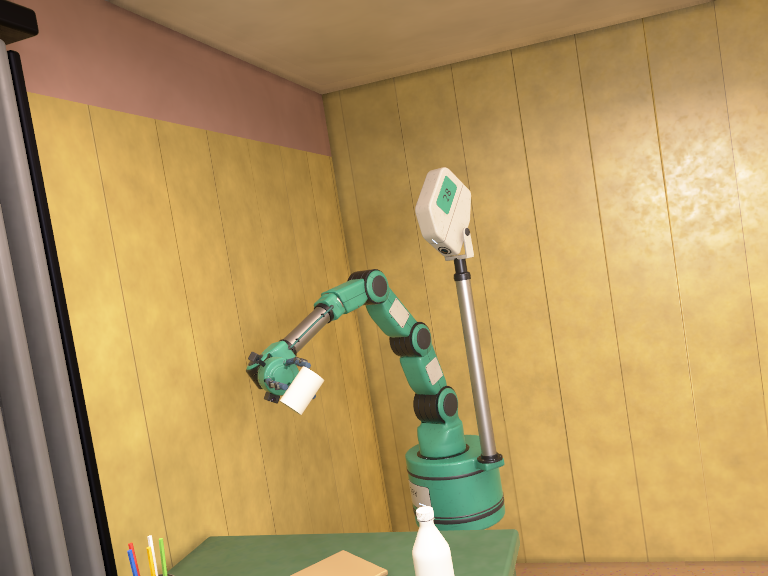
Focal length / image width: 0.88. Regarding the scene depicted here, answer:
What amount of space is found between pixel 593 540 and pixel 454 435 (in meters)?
1.455

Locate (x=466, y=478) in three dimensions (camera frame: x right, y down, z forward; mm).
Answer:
(289, 667, 2386)

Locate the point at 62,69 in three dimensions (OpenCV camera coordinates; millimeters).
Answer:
(-850, -577, 1801)

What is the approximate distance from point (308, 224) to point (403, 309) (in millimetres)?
1020

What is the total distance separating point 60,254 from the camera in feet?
5.602

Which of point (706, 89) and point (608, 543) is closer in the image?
point (706, 89)

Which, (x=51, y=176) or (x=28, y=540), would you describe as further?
(x=51, y=176)

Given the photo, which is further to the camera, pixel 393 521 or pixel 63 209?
pixel 393 521

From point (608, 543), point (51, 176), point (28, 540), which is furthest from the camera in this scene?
point (608, 543)

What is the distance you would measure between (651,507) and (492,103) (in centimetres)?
212.4

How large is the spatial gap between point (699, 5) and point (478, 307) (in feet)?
5.580

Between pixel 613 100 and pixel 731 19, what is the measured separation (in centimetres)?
58.3

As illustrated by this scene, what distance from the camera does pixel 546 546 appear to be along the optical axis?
11.482ft

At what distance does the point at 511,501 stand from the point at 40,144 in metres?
2.793

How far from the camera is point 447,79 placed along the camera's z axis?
11.150 feet

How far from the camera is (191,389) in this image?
215.6cm

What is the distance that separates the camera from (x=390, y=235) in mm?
3570

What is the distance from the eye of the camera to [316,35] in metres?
2.628

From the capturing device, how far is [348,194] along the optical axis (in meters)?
3.614

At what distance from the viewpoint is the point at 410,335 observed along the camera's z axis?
7.786ft

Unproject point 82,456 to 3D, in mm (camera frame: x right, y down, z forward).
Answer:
(-663, 370, 1497)

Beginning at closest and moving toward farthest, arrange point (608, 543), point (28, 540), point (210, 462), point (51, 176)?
point (28, 540) → point (51, 176) → point (210, 462) → point (608, 543)

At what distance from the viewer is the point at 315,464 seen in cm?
293.6
